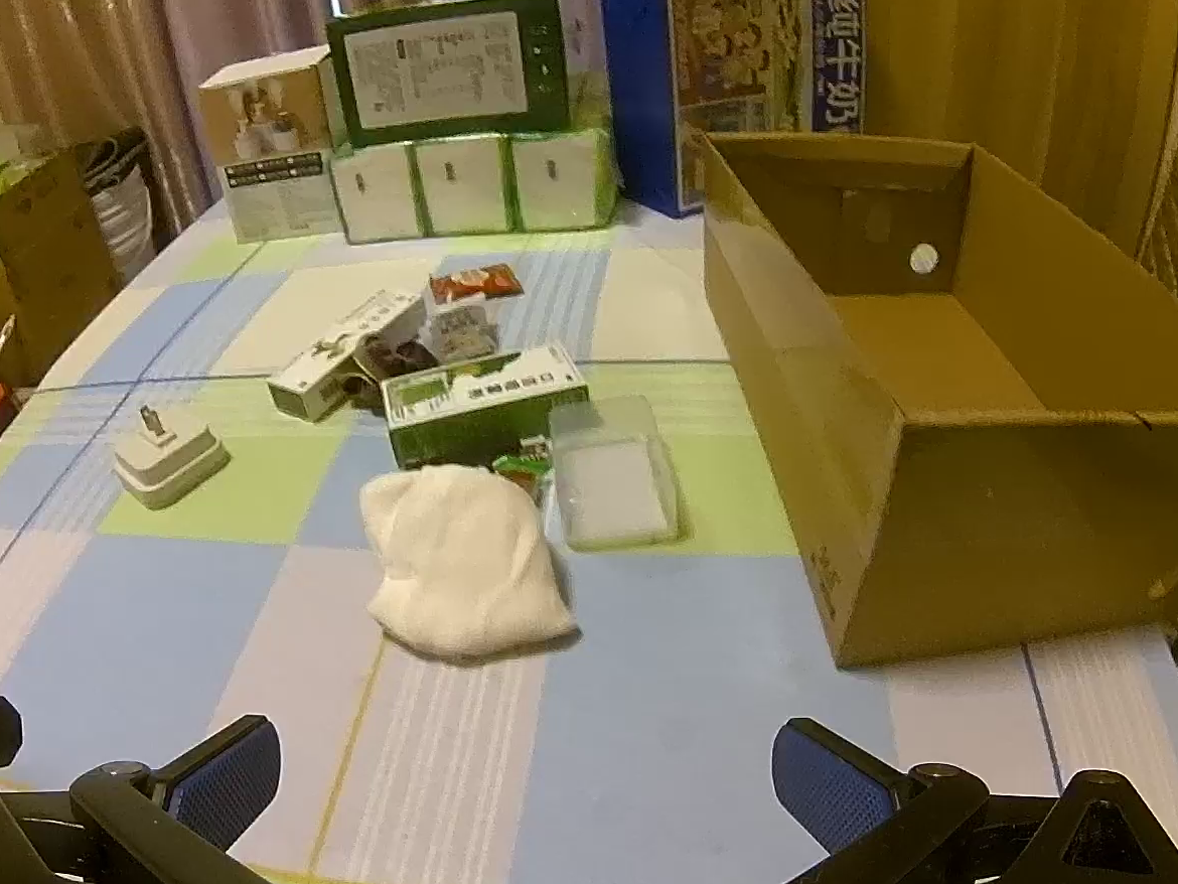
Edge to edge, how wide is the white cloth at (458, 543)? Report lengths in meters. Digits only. 0.073
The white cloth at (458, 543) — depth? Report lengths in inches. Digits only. 12.8
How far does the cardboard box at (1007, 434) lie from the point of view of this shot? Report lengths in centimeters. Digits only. 20.9
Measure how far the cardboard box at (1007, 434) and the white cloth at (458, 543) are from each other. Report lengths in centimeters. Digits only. 22.1
